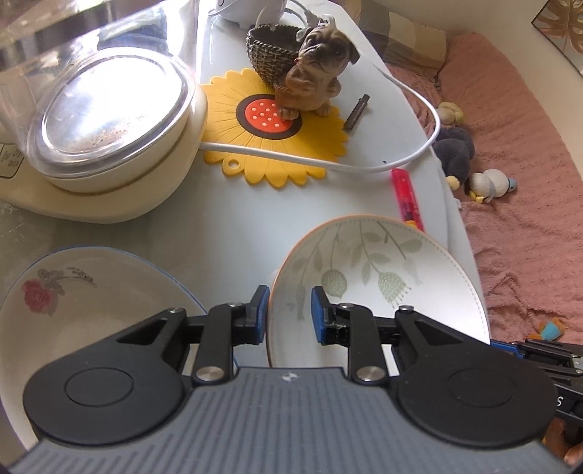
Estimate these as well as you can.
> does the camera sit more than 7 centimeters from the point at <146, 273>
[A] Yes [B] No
[A]
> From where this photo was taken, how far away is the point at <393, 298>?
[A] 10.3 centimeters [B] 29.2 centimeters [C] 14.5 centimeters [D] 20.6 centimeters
[D]
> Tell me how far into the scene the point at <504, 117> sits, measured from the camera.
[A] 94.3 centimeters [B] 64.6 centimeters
[A]
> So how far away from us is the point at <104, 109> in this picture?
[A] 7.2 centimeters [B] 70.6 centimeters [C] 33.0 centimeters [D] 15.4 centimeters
[D]
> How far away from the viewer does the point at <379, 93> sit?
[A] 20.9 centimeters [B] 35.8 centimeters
[B]
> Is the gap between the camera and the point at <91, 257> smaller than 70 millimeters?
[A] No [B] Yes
[A]
